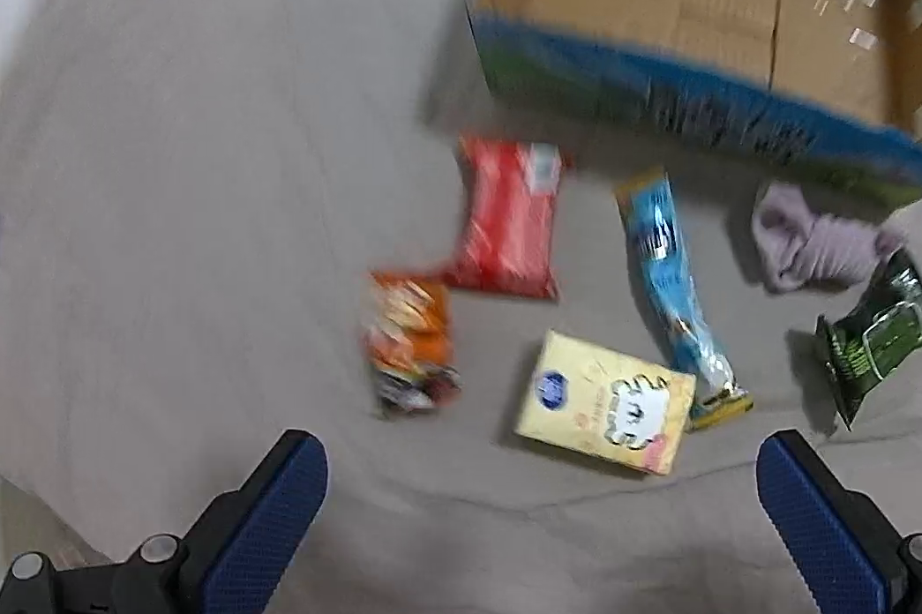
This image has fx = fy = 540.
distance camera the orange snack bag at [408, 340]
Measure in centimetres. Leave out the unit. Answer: 29.3
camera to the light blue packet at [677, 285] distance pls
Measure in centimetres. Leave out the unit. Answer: 29.5
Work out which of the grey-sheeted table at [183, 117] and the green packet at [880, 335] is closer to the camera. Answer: green packet
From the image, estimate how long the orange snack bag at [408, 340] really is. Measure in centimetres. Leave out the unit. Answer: 7.8
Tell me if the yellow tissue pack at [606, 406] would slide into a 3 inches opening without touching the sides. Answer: Yes.
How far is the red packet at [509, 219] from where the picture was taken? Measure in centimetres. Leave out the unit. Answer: 30.2
